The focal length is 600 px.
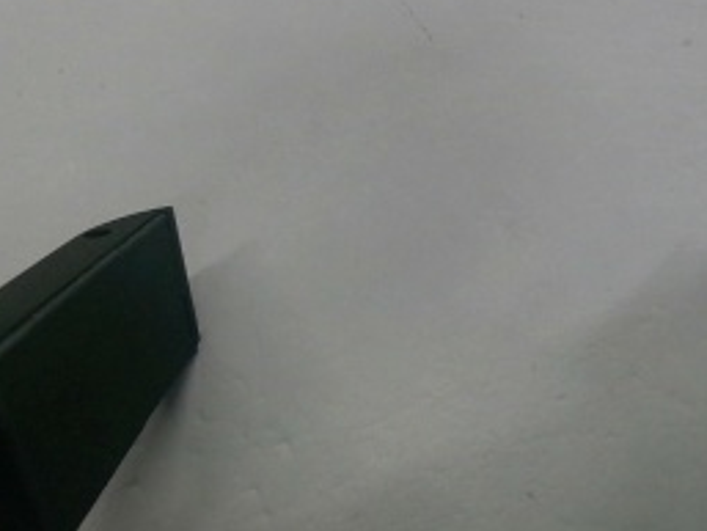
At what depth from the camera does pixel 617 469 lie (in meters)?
0.114

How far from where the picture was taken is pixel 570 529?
0.112 m

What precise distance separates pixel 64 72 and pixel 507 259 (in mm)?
117

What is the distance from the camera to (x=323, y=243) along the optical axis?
135 mm

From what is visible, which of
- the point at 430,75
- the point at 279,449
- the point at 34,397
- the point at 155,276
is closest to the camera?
the point at 34,397

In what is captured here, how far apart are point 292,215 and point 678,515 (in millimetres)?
102

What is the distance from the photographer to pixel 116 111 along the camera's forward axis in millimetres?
151

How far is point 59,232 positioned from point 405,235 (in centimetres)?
7.7

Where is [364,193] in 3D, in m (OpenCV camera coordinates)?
(0.003, -0.016, 0.138)

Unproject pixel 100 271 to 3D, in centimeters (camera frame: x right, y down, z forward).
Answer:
(-3.2, 0.1, 8.1)

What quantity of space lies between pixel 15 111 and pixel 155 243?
0.285 ft

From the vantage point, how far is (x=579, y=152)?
0.443ft

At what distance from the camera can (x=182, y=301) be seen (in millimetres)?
100

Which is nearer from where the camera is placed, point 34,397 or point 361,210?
point 34,397

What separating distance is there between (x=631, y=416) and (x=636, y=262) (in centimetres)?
3.4

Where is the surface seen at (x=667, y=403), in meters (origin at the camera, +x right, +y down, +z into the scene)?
(0.065, 0.029, 0.116)

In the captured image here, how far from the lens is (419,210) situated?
13.5 centimetres

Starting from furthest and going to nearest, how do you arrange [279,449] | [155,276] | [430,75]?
[430,75] → [279,449] → [155,276]

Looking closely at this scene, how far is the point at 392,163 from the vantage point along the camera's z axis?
5.48 inches

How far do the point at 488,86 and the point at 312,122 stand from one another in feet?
0.144

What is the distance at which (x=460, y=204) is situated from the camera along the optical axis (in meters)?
0.134

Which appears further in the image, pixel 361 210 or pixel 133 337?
pixel 361 210
